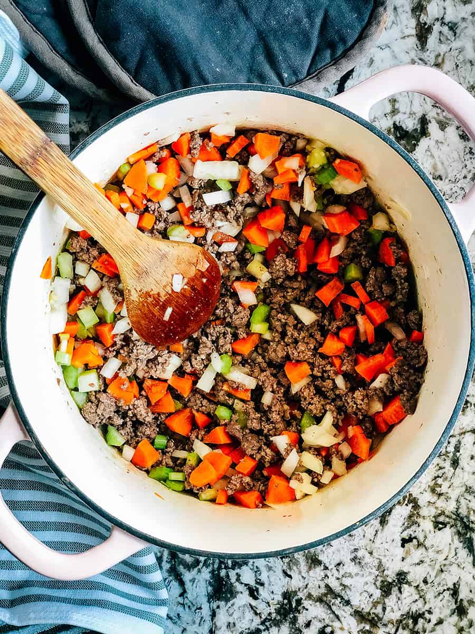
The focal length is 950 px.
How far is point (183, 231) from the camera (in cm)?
57.5
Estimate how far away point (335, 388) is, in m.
0.58
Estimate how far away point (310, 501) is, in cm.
56.8
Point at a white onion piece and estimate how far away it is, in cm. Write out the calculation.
Pixel: (216, 170)
Endpoints: (193, 169), (238, 170)
Size in the image = sqrt((238 - 193)^2 + (170 - 169)^2) = 45 px
Physical size ≈ 2.7 cm
Depth = focal length * physical size / size in the image = 950 * 2.7 / 45 = 57.0 cm
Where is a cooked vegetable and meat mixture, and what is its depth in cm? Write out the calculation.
Pixel: (263, 329)
Endpoints: (235, 501), (263, 133)
Size in the image = sqrt((263 - 235)^2 + (501 - 133)^2) = 369 px
Physical size ≈ 22.6 cm
Depth = focal length * physical size / size in the image = 950 * 22.6 / 369 = 58.2 cm
